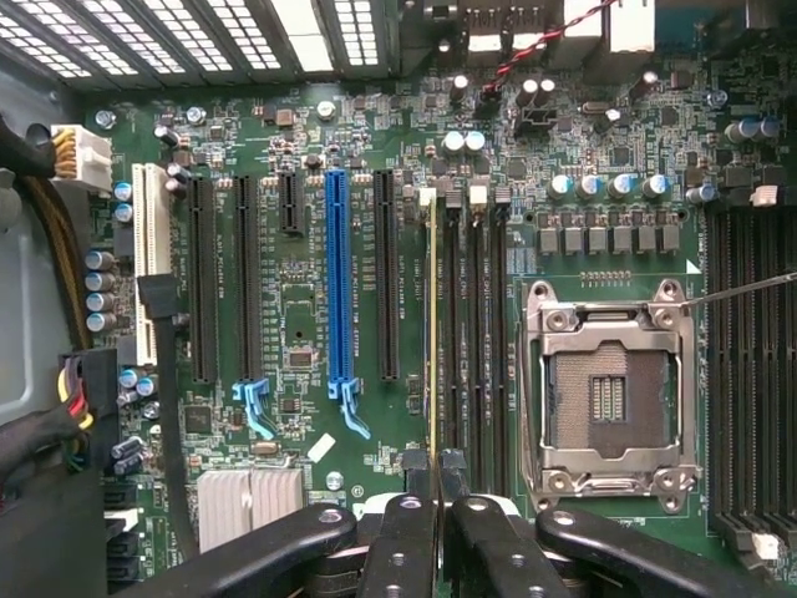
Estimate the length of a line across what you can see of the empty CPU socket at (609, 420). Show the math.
Real span: about 8.4 cm
Edge pixels: (608, 302), (610, 497)
Span in pixels = sqrt((610 - 608)^2 + (497 - 302)^2) = 195 px
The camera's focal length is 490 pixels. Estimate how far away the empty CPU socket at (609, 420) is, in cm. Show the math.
Distance from the camera = focal length * real span / span in pixels = 490 * 8.4 / 195 = 21.1 cm
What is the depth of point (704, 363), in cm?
21.3
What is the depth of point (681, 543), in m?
0.215
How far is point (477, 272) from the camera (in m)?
0.214
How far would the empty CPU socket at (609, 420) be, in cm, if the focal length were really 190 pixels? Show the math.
Distance from the camera = focal length * real span / span in pixels = 190 * 8.4 / 195 = 8.2 cm
